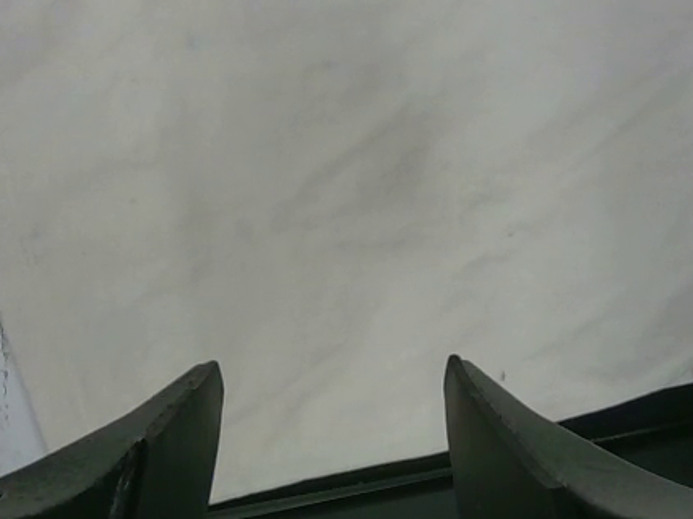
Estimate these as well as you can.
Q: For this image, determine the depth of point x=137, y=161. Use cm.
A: Approx. 27.1 cm
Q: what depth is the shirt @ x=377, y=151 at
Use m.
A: Approx. 0.298 m
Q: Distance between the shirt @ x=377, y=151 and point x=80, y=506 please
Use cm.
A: Approx. 24.5 cm
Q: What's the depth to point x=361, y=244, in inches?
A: Approx. 11.9 in
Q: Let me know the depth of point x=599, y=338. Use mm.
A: Approx. 344 mm
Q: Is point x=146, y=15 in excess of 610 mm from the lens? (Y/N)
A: N
